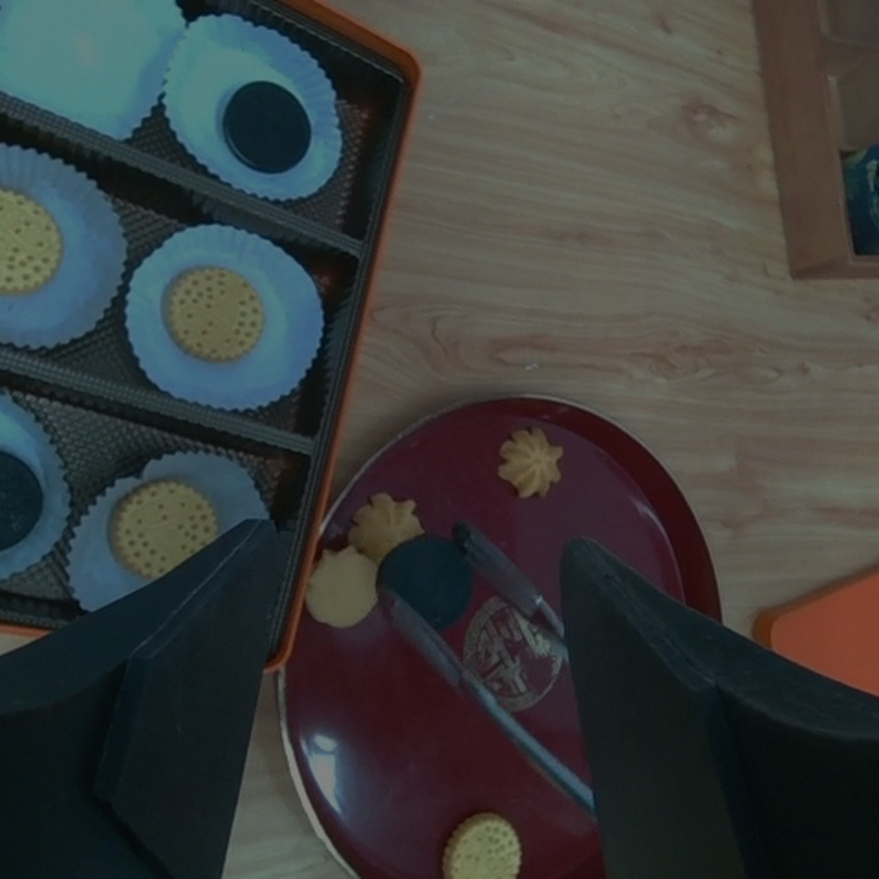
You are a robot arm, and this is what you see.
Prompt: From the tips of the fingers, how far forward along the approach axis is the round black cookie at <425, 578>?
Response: 14.1cm more.

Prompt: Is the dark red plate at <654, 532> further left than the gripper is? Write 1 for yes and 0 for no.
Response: 0

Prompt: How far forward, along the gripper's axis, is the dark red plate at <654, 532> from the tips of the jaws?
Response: 21.8cm in the pointing direction.

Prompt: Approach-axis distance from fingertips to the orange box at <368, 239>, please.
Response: It's 25.7cm.

